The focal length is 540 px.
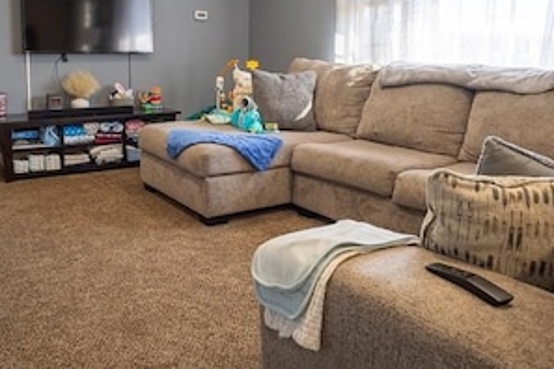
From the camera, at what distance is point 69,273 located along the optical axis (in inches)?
106

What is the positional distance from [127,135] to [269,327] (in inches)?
151

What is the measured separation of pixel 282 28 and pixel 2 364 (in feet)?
13.0

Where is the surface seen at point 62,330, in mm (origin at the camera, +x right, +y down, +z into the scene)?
(-791, 527, 2184)

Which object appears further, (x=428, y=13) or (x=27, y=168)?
(x=27, y=168)

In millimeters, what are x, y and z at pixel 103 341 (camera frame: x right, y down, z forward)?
(-614, 549, 2099)

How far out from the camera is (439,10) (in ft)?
11.7

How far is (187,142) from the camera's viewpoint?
331cm

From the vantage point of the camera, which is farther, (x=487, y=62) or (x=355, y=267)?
(x=487, y=62)

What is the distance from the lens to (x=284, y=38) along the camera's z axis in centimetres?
515

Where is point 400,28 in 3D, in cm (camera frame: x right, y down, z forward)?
(93, -118, 389)

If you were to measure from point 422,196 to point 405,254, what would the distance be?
1501mm

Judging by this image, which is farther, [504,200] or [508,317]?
[504,200]

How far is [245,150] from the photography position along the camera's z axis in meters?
3.24

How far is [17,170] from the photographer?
4377 mm

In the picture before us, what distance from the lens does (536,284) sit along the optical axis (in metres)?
1.00

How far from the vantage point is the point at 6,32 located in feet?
14.9

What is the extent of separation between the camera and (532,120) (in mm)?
2684

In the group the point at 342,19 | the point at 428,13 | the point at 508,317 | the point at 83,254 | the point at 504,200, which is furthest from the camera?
the point at 342,19

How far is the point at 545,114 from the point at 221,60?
145 inches

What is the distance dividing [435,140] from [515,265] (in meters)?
2.24

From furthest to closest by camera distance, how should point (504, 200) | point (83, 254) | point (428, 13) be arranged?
point (428, 13) > point (83, 254) > point (504, 200)

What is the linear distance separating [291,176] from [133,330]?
1575 millimetres
